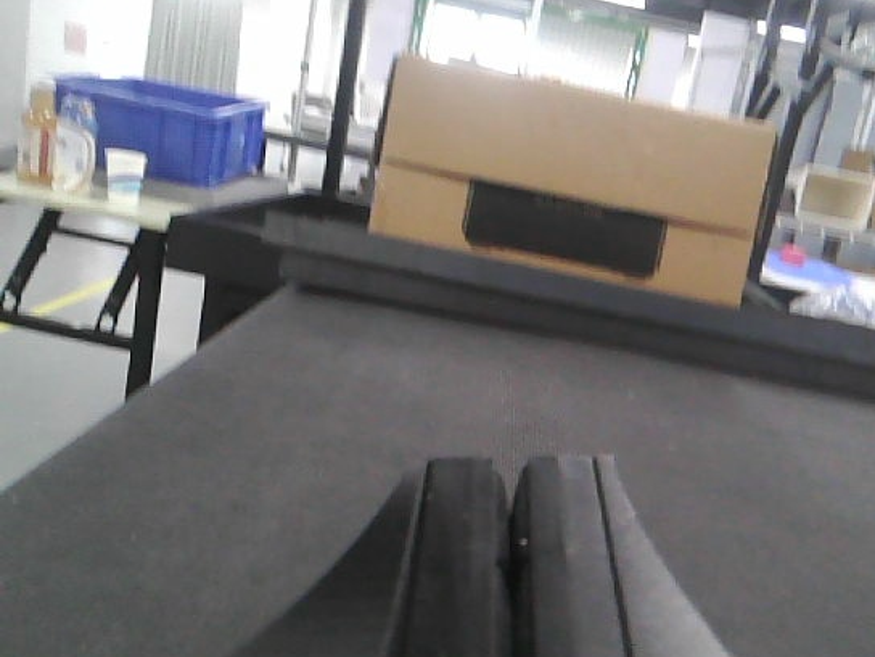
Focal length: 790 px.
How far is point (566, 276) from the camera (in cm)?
91.3
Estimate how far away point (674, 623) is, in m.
0.080
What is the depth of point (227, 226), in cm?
118.5
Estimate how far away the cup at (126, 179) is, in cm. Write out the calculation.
True size ≈ 8.8 cm
Opposite edges: (126, 150), (126, 203)
Size in pixels = 203 - 150 = 53 px
Depth = focal length * true size / size in pixels = 790 * 8.8 / 53 = 131.2 cm
